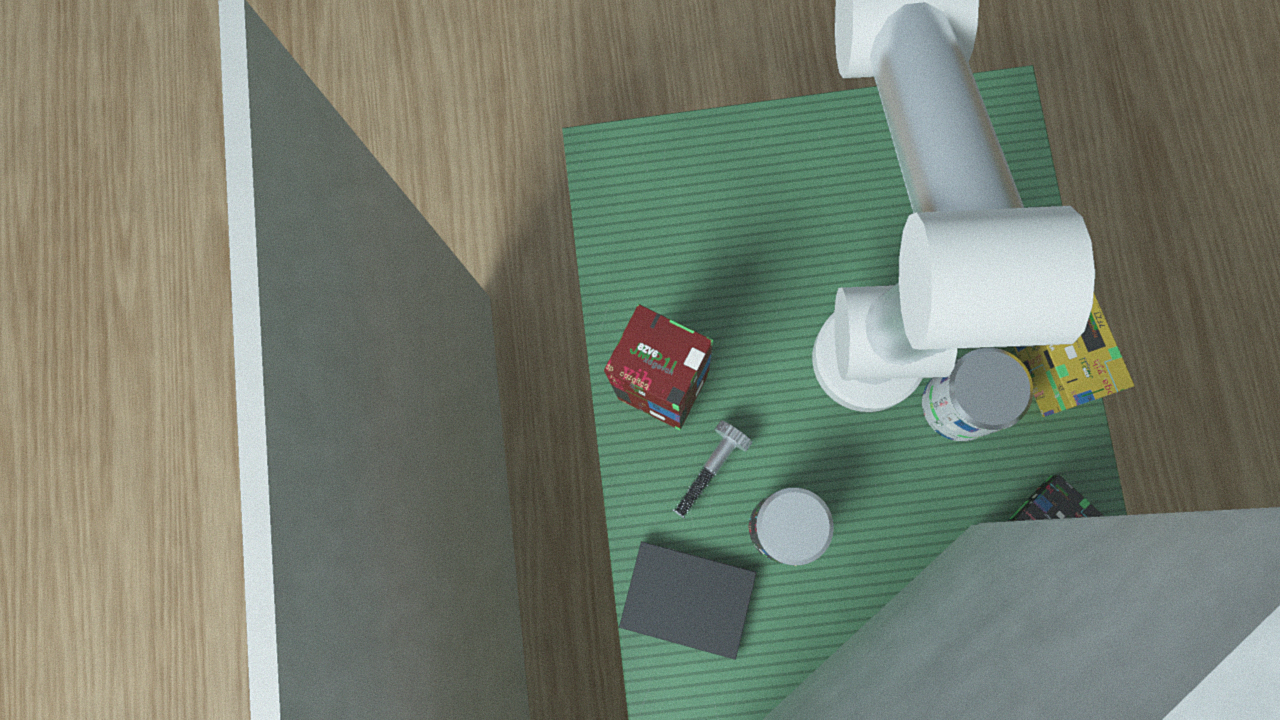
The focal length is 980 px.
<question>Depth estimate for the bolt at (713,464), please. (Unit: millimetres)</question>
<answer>953mm</answer>
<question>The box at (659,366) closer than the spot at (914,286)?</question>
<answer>No</answer>
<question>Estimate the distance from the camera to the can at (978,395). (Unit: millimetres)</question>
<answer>870mm</answer>
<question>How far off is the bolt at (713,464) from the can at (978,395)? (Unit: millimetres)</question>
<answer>252mm</answer>
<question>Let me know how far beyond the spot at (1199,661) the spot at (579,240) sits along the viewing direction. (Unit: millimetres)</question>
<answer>631mm</answer>
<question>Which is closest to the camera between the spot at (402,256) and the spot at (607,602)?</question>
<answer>The spot at (402,256)</answer>
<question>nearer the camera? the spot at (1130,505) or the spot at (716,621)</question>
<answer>The spot at (716,621)</answer>
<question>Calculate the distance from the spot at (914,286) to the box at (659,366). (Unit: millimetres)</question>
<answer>279mm</answer>
